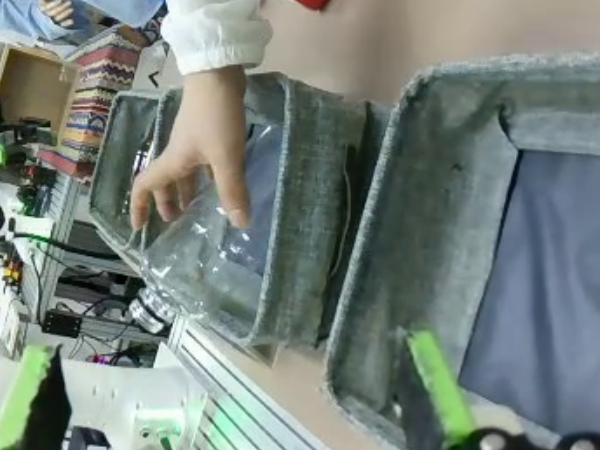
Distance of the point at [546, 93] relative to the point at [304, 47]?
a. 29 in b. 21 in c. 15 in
c.
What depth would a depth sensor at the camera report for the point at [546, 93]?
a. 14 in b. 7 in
a.
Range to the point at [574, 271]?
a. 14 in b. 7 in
a.
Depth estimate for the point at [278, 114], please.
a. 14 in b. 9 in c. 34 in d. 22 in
d.
